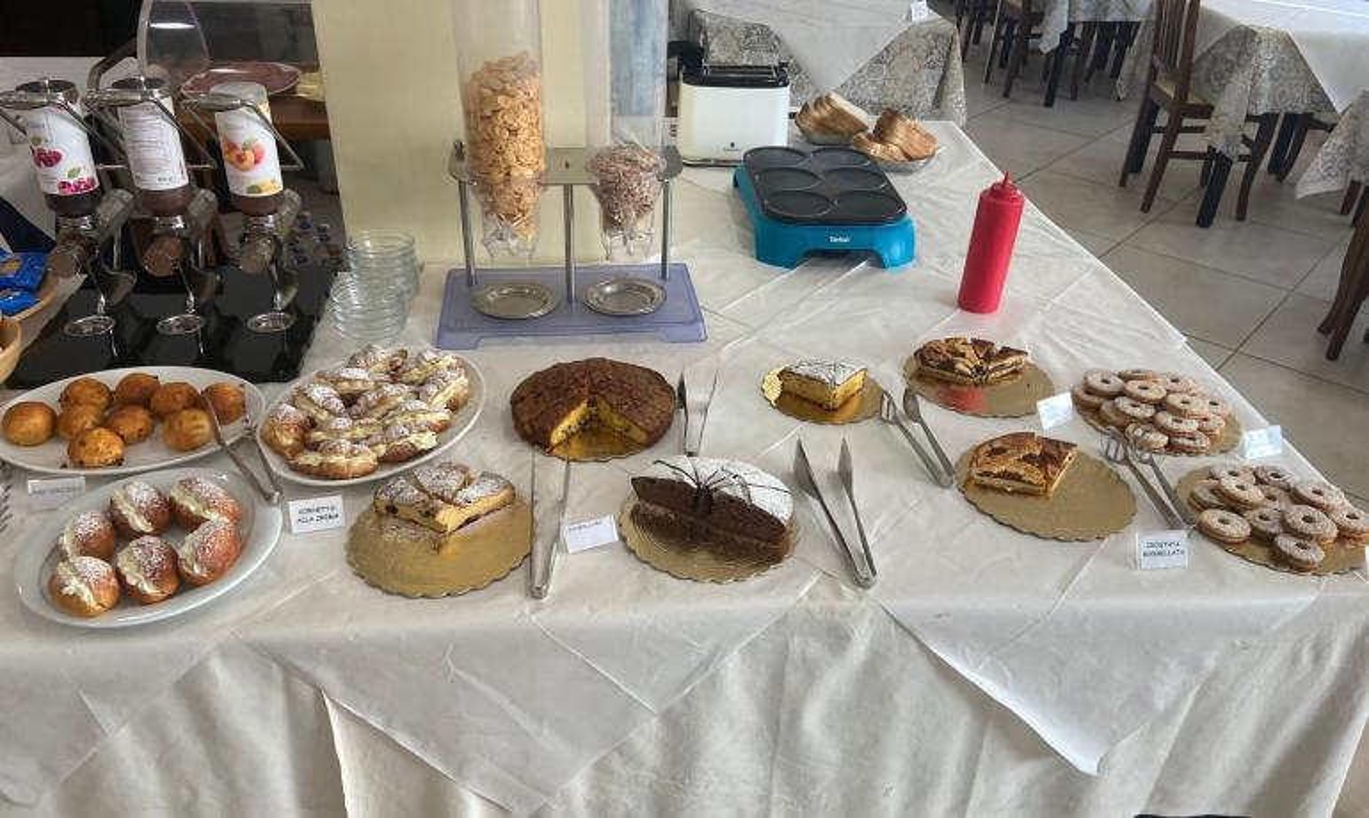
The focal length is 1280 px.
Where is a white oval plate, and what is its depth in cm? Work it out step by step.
Pixel: (128, 610)
Edges: (15, 582), (281, 521)
Size in the image = √((281 - 15)² + (582 - 521)²) = 273 px
Actual size ≈ 35.6 cm
Depth = focal length · actual size / size in the image = 1280 · 35.6 / 273 = 166.9 cm
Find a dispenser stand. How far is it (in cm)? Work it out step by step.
Pixel: (564, 278)
Edges: (447, 274), (692, 281)
Size in the image = √((692 - 447)² + (281 - 274)²) = 245 px
Actual size ≈ 45.4 cm
Depth = focal length · actual size / size in the image = 1280 · 45.4 / 245 = 237.2 cm
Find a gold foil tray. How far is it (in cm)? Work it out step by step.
Pixel: (1264, 553)
Edges: (1176, 488), (1360, 568)
Size in the image = √((1360 - 1176)² + (568 - 488)²) = 201 px
Actual size ≈ 28.0 cm
Depth = focal length · actual size / size in the image = 1280 · 28.0 / 201 = 178.3 cm
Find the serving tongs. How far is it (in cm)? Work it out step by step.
Pixel: (543, 543)
Edges: (536, 454), (539, 598)
Size in the image = √((539 - 536)² + (598 - 454)²) = 144 px
Actual size ≈ 19.4 cm
Depth = focal length · actual size / size in the image = 1280 · 19.4 / 144 = 172.4 cm
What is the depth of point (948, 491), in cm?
190.3
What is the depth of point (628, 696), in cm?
168.9
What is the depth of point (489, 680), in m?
1.675
